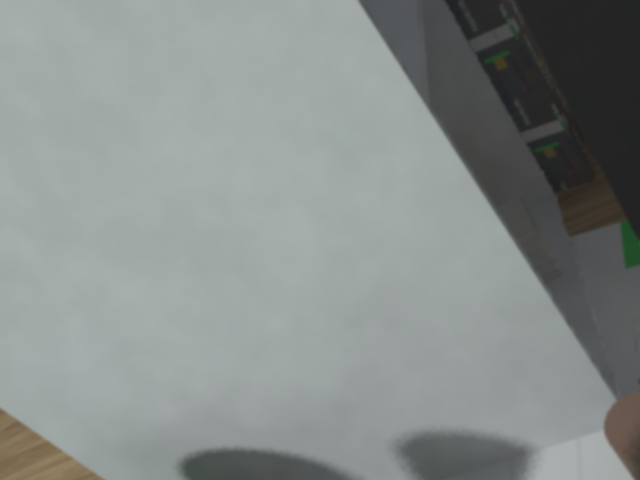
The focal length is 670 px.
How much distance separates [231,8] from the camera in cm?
24.9

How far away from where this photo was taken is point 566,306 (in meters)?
0.452

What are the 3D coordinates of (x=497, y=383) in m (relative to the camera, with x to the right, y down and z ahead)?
(0.097, 0.078, 0.364)

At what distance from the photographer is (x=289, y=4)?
0.246 metres

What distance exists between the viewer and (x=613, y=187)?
0.337m

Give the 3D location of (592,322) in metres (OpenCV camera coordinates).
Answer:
(0.178, 0.054, 0.429)

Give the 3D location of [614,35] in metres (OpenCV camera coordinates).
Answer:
(0.133, -0.092, 0.291)

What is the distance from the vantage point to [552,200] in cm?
53.8

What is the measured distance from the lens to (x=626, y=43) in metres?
0.293

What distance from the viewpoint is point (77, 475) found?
2.295 feet

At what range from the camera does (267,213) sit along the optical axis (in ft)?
1.007

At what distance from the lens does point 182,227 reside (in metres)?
0.317

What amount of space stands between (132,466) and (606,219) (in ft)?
1.240
